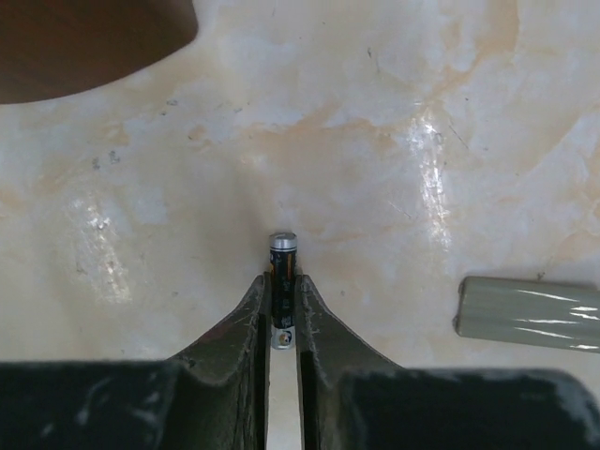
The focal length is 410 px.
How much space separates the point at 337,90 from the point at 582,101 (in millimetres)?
86

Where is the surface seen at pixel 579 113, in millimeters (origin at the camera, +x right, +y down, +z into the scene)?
(98, -39, 142)

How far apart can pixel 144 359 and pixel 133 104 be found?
98 millimetres

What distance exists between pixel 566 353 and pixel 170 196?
0.165 metres

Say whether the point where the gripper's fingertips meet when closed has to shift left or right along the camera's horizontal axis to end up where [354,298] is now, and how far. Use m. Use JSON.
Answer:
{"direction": "right", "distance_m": 0.026}

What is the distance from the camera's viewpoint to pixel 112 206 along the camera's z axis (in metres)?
0.145

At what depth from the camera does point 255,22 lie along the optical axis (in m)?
0.134

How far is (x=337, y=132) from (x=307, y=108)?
0.013 m

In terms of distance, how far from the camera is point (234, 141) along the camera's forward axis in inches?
5.55

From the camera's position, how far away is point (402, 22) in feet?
0.442

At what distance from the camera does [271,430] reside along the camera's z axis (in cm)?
16.5

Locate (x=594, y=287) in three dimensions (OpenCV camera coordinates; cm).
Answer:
(11.3, 2.4, 15.5)

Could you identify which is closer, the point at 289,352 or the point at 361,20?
the point at 361,20

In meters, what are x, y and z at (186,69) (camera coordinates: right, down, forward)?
(-0.038, -0.052, 0.136)

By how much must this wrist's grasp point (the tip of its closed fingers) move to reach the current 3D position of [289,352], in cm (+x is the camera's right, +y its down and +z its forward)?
(0.1, 2.8, 0.9)

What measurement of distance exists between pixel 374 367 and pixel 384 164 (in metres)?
0.087

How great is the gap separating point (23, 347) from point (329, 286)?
0.121 meters

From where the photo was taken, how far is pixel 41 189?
0.143m

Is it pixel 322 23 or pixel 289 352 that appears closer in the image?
pixel 322 23

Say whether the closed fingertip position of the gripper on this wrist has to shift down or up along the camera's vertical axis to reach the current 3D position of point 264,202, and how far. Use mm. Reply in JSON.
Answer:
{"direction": "up", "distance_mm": 30}

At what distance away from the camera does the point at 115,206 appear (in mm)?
145

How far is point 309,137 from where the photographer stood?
0.464ft

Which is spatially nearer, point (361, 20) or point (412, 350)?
point (361, 20)

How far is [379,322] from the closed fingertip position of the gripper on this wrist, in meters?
0.040

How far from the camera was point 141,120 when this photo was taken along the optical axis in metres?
0.139
